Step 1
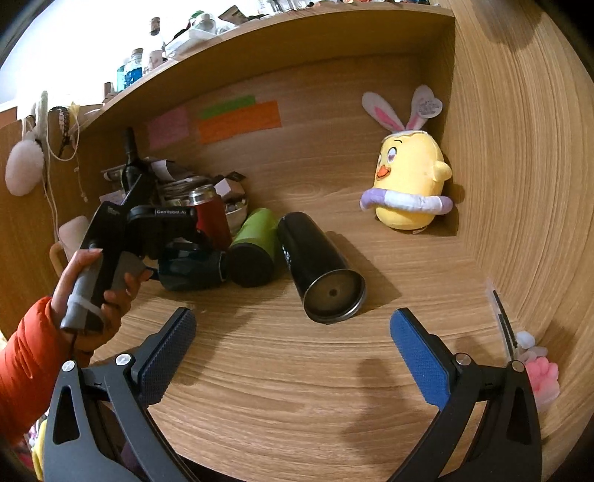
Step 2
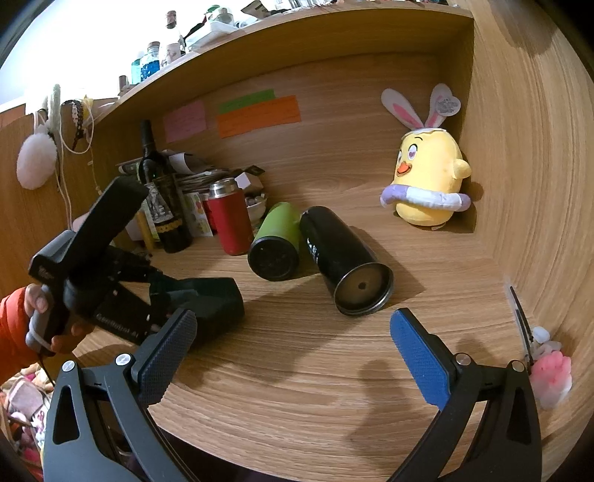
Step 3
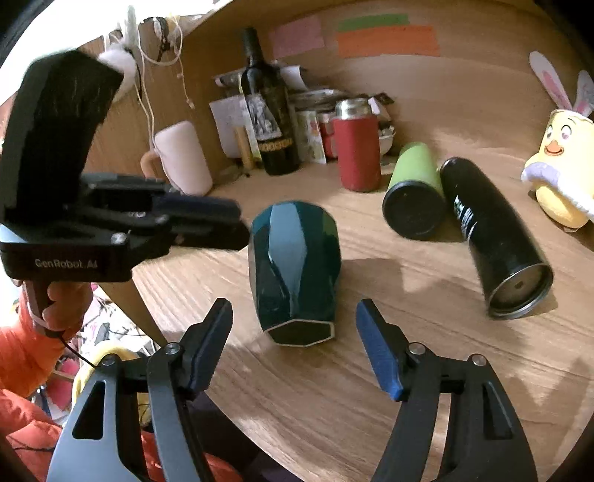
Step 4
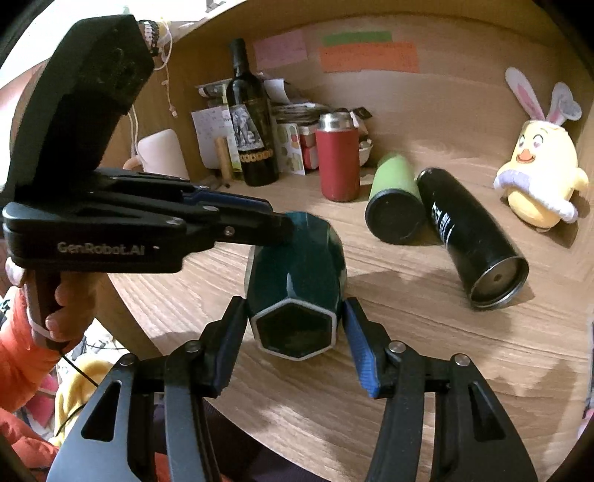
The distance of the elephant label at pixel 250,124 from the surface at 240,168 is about 4.7in.
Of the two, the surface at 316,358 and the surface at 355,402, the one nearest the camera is the surface at 355,402.
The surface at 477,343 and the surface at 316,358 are 5.2in apart.
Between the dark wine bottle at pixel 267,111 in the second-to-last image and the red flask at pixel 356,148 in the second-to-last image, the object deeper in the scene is the dark wine bottle.
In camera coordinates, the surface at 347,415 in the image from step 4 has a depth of 4.4in.
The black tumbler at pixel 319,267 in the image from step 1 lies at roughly 8.3in from the camera.
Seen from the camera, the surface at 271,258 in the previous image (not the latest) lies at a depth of 5.5in.
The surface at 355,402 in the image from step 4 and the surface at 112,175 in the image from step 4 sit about 8.4in from each other.
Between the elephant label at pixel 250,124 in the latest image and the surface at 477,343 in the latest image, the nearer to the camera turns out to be the surface at 477,343 in the latest image.
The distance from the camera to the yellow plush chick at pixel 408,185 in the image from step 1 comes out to 12.1in.
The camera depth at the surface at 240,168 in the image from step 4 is 18.2in.
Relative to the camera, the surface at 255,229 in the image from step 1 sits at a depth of 12.8in.
